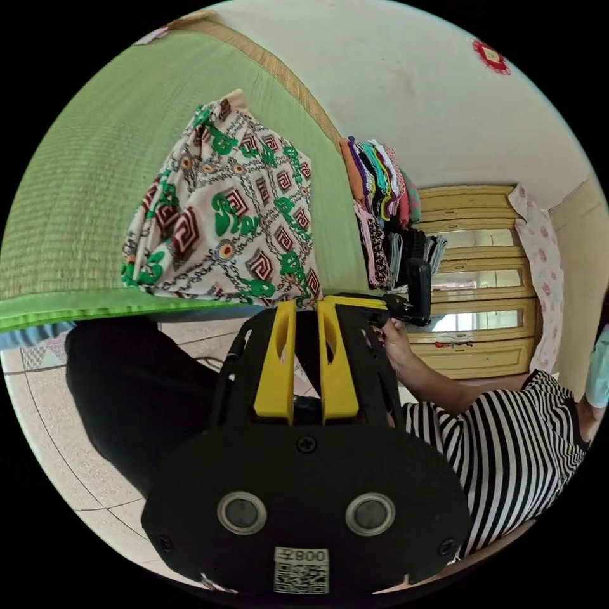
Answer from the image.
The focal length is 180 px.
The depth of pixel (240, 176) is 10.6 inches.
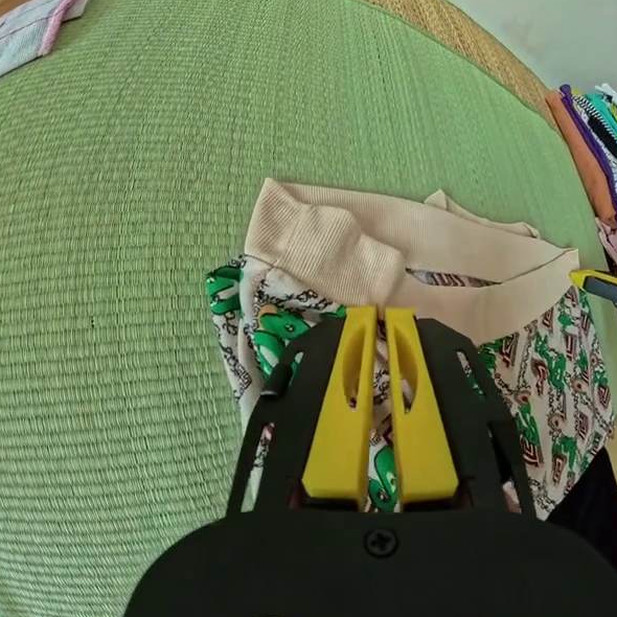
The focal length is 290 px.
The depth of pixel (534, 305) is 14.8 inches.
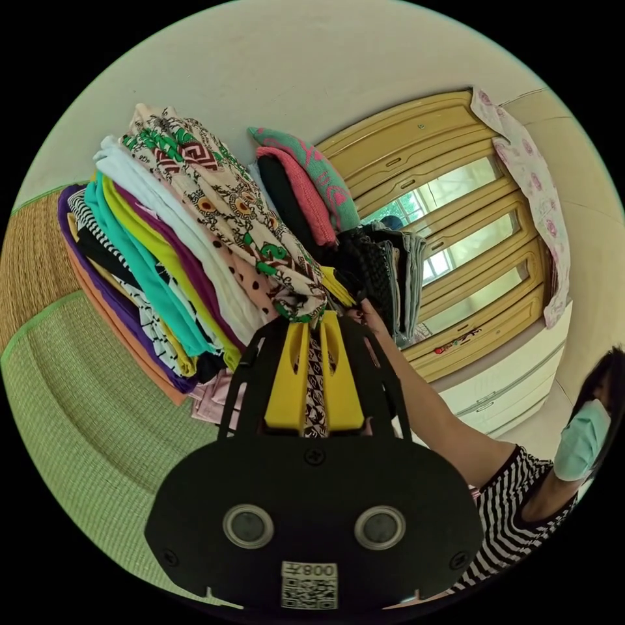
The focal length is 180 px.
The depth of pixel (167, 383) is 13.5 inches.
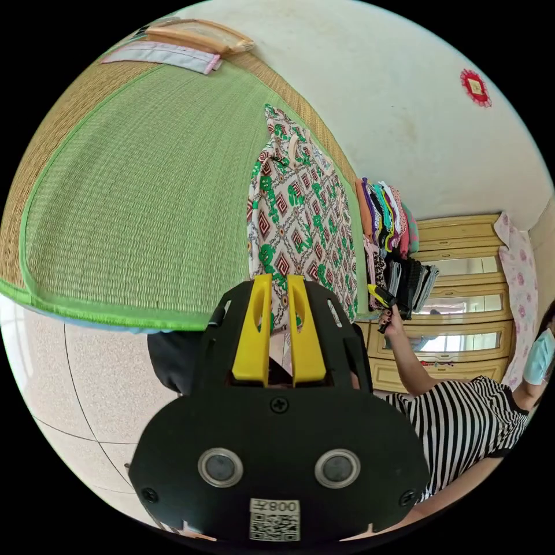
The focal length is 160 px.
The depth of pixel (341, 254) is 29.9 inches.
